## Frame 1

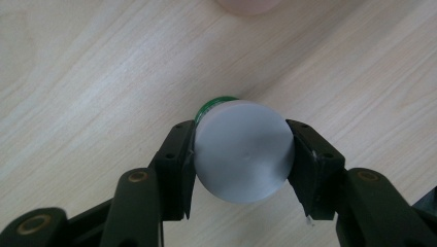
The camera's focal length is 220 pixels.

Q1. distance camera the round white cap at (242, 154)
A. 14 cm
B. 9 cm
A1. B.

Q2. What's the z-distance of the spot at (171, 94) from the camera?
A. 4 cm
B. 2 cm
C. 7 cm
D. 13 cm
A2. D.

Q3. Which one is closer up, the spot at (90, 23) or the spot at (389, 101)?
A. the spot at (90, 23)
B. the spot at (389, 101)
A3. A.

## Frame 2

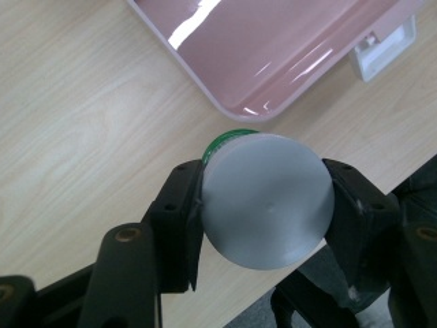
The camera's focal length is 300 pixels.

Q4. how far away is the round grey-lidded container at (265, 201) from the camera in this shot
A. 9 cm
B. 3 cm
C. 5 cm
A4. A.

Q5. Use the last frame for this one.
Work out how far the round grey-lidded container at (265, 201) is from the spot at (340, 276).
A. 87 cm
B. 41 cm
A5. B.

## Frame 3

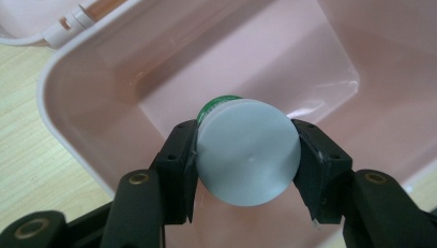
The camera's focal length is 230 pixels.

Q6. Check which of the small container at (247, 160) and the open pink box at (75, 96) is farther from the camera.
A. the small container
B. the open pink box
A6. B.

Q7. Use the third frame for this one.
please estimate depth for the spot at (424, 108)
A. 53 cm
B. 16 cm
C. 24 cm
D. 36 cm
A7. B.

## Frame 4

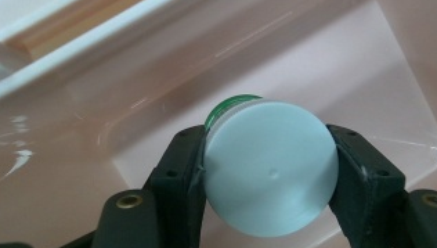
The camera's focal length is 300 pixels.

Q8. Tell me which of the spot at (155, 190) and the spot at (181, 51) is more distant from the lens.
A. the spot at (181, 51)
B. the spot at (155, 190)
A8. A.

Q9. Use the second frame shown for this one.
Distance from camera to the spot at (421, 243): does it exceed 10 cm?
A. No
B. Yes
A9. A.

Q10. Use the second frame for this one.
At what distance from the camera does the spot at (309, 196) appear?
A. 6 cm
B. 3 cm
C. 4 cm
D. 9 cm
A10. D.

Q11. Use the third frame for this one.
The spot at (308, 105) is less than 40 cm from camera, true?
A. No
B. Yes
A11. B.

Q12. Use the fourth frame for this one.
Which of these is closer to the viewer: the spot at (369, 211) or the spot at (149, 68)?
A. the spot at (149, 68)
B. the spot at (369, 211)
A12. B.

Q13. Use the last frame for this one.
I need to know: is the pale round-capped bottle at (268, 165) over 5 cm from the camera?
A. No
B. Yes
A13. B.

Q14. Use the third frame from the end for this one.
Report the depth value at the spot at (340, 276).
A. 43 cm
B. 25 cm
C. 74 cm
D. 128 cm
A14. A.

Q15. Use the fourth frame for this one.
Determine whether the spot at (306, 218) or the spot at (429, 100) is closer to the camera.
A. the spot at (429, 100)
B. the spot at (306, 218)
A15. B.

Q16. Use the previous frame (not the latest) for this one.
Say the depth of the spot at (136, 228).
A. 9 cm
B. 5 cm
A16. B.

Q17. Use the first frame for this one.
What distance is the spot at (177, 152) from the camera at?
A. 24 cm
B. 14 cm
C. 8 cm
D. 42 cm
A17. C.

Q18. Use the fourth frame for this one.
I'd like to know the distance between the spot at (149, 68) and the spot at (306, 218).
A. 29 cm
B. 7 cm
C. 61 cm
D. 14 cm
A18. D.

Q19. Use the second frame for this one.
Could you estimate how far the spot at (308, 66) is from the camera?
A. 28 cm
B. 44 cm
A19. A.

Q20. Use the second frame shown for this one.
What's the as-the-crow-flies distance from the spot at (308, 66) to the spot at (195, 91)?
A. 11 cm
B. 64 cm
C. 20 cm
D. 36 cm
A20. A.

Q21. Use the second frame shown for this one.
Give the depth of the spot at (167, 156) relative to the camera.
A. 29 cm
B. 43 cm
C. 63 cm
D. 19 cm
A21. A.

